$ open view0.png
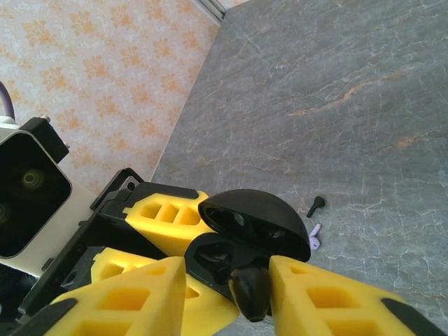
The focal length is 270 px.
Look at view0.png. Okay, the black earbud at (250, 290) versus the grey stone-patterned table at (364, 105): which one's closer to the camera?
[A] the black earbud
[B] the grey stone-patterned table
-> A
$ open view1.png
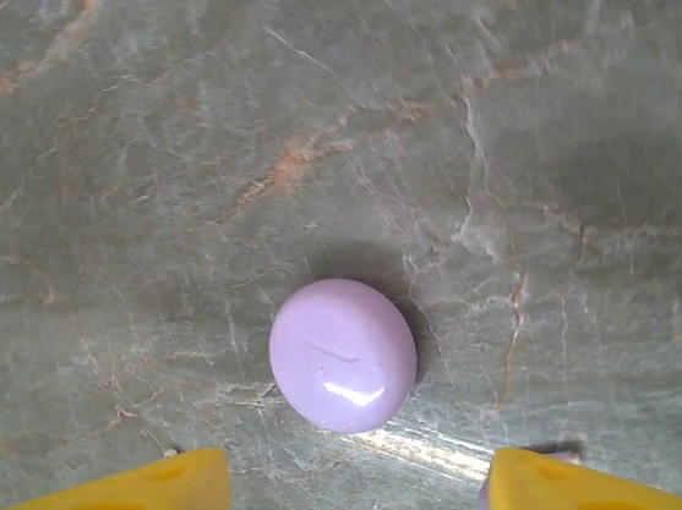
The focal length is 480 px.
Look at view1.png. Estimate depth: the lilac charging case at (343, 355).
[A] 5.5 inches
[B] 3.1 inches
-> A
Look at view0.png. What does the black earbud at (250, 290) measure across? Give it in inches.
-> 0.5 inches.
